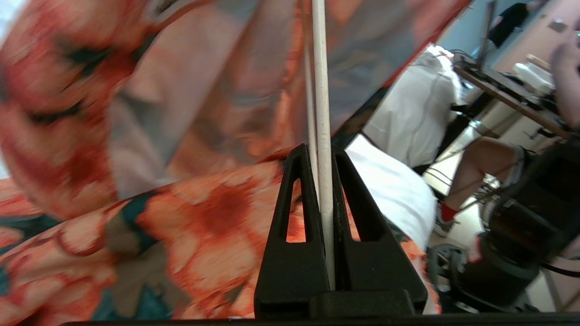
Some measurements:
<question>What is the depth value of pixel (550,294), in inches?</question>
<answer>54.3 in</answer>
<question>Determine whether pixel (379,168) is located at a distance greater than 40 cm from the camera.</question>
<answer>yes</answer>
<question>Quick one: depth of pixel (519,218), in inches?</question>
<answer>13.4 in</answer>
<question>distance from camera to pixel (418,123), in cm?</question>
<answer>118.2 cm</answer>
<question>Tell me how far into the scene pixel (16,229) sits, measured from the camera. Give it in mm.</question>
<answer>259 mm</answer>
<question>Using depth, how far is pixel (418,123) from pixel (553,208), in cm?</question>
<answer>92.8 cm</answer>
